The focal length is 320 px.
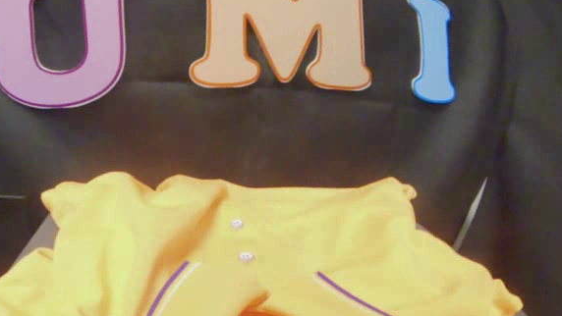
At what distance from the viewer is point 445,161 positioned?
0.746m

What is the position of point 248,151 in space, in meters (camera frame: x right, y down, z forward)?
(-0.057, -0.013, 0.571)

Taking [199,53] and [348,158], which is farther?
[348,158]

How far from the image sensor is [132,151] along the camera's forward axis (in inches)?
20.18

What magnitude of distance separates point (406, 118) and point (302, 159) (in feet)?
0.872

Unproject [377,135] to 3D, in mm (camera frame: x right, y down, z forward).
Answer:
(204, -56, 651)

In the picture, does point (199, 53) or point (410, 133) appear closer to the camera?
point (199, 53)

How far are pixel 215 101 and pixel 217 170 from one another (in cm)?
14.1

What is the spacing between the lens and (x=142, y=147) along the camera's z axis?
515mm

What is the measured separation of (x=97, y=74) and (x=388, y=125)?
0.561 m

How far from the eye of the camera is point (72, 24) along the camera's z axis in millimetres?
411

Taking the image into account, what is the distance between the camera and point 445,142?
28.73 inches

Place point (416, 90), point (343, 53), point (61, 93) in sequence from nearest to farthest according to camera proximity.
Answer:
1. point (61, 93)
2. point (343, 53)
3. point (416, 90)

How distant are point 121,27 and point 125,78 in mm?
99

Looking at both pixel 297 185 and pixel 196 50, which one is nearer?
pixel 196 50

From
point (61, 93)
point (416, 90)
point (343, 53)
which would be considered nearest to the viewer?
point (61, 93)

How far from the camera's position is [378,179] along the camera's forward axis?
0.688m

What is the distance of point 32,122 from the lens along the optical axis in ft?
1.470

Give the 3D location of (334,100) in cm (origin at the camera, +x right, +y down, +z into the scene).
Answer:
(10.5, -12.2, 59.2)

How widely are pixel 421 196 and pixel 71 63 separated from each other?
2.671 feet

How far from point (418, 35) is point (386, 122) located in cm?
23.7

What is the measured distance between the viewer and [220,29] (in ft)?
1.554

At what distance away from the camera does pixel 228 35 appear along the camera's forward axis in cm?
48.1
